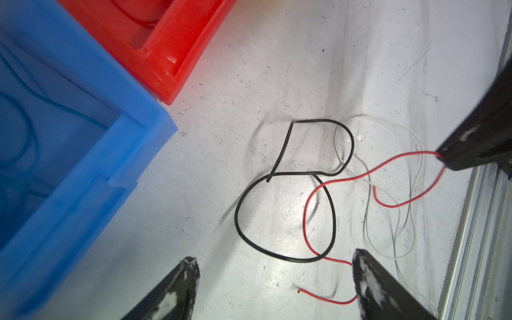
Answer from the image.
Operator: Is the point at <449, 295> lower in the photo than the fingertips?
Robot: yes
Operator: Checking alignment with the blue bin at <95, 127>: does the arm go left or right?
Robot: left
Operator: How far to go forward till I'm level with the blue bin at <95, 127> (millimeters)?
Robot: 53 mm
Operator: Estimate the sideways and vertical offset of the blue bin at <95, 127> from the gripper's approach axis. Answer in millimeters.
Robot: left 112 mm and up 53 mm
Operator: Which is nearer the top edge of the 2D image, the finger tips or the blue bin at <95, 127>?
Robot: the blue bin at <95, 127>
